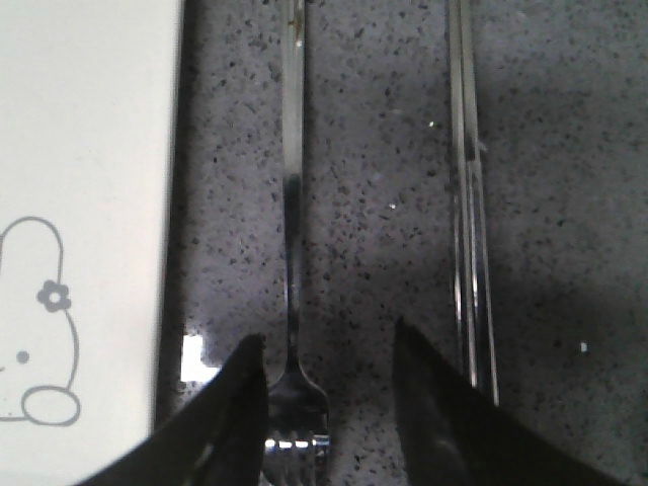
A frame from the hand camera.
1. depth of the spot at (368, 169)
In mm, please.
178 millimetres.
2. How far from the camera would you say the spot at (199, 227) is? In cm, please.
17.8 centimetres.
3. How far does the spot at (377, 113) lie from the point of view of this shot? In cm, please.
17.8 centimetres.
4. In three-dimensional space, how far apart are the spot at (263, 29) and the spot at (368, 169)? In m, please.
0.063 metres.
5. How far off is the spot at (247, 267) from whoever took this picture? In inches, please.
7.0 inches.
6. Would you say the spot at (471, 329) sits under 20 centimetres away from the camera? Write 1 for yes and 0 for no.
1
